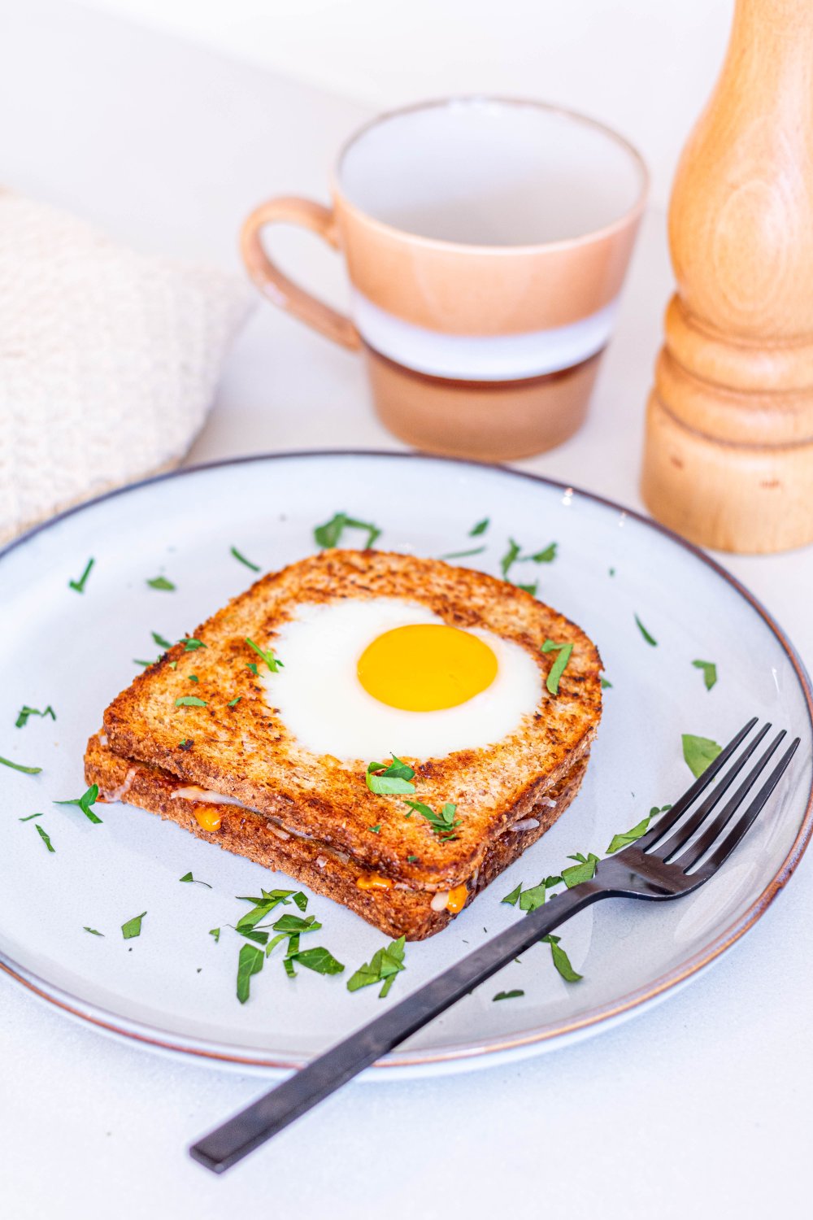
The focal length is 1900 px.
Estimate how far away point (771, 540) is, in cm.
57.6
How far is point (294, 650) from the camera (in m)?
0.504
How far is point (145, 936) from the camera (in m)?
0.443
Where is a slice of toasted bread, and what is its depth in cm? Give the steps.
Pixel: (316, 854)
Edge pixels: (85, 777), (495, 876)
Apparent size = √((495 − 85)² + (876 − 777)²) = 422 px
Real size ≈ 10.3 cm
Distance from the camera = focal length × real size / apparent size = 1900 × 10.3 / 422 = 46.4 cm
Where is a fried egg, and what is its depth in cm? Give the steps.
Pixel: (395, 681)
Edge pixels: (263, 676), (539, 693)
Apparent size = √((539 − 263)² + (693 − 676)²) = 277 px
Real size ≈ 7.1 cm
Distance from the camera = focal length × real size / apparent size = 1900 × 7.1 / 277 = 48.7 cm
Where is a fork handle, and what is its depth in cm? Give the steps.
Pixel: (383, 1034)
Edge pixels: (197, 1159), (595, 885)
Apparent size = √((595 − 197)² + (1159 − 885)²) = 483 px
Real size ≈ 10.0 cm
Distance from the camera = focal length × real size / apparent size = 1900 × 10.0 / 483 = 39.3 cm
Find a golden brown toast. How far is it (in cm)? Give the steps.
Pixel: (336, 785)
Edge pixels: (92, 741), (589, 741)
Apparent size = 589 − 92 = 497 px
Real size ≈ 12.5 cm
Distance from the camera = focal length × real size / apparent size = 1900 × 12.5 / 497 = 47.8 cm
